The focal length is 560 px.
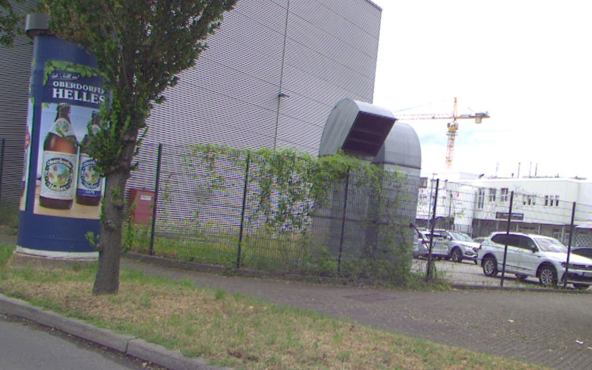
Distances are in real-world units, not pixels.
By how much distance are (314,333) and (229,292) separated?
3802 millimetres

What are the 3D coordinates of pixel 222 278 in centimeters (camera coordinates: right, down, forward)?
(-157, 197, 1265)

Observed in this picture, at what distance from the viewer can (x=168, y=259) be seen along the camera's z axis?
538 inches

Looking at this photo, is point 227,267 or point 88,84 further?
point 227,267

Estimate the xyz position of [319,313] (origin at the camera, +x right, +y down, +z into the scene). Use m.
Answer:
(0.33, 1.76, 8.00)

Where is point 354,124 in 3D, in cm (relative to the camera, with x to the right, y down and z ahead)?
(139, -137, 1347)

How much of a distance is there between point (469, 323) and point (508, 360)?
3185mm

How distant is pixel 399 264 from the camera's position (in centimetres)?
1348

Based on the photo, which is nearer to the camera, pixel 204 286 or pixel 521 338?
pixel 521 338

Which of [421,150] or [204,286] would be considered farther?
[421,150]

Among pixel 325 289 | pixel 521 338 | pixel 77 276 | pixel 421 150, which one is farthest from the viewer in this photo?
pixel 421 150

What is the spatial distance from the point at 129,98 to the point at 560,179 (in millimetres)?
76964

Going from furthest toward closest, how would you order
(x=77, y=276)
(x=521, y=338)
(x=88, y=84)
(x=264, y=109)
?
(x=264, y=109) > (x=88, y=84) > (x=77, y=276) > (x=521, y=338)

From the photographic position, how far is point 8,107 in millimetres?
25518

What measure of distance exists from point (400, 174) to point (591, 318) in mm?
5353

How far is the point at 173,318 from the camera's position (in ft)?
23.7

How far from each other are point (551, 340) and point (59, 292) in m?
7.34

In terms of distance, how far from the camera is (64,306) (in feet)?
25.1

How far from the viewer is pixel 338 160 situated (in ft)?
42.1

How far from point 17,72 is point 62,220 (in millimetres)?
17162

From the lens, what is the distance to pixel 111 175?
26.3 feet

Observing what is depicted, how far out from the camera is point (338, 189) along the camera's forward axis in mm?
13896

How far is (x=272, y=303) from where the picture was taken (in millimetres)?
8616
